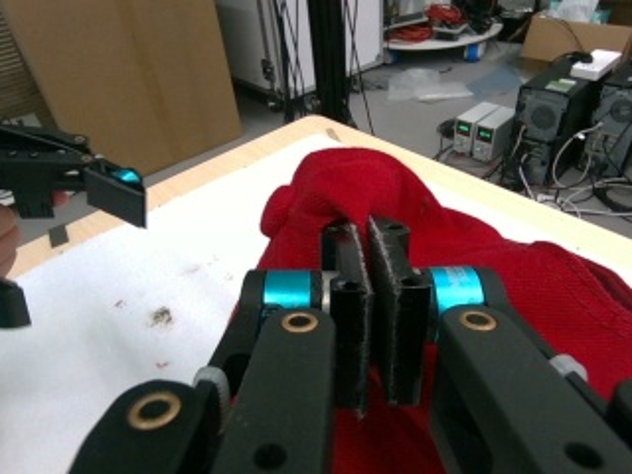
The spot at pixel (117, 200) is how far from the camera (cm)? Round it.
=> 23
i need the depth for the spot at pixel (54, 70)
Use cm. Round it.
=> 149
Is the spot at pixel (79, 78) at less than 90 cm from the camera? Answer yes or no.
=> No
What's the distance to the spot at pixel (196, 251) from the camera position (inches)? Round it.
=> 18
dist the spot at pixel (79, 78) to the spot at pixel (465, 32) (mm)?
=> 2163
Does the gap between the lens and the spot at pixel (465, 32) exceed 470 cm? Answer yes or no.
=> No
